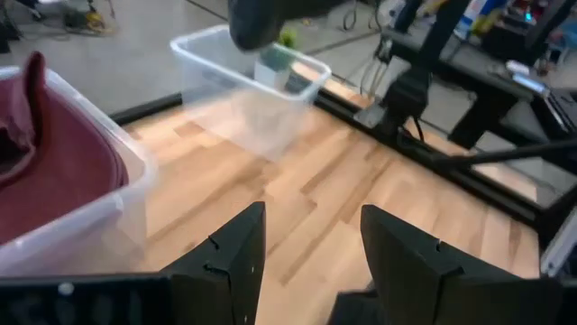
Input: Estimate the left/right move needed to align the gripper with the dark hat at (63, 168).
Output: 26.0 centimetres left
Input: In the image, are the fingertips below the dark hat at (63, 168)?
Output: yes
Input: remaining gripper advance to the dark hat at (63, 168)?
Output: 19.8 centimetres
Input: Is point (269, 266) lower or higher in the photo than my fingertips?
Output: lower
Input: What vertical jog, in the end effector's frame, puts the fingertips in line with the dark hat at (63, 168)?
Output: 5.6 centimetres down
